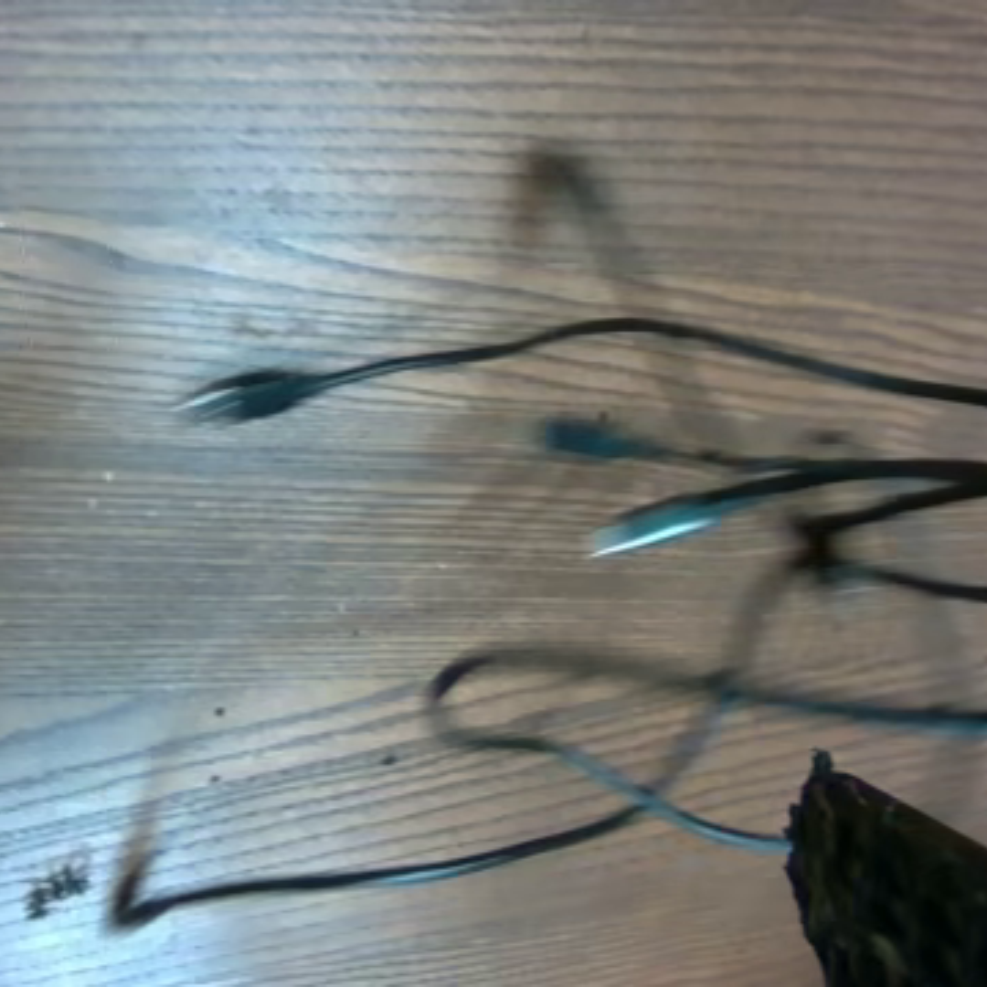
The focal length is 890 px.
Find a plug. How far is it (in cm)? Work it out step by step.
Position in the image: (250, 396)
Endpoints: (179, 410), (311, 383)
Size in the image = sqrt((311 - 179)^2 + (410 - 383)^2) = 135 px
Real size ≈ 4.7 cm
Distance = focal length * real size / size in the image = 890 * 4.7 / 135 = 31.0 cm
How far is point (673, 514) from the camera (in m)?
0.372
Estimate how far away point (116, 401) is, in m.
0.302
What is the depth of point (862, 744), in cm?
42.2
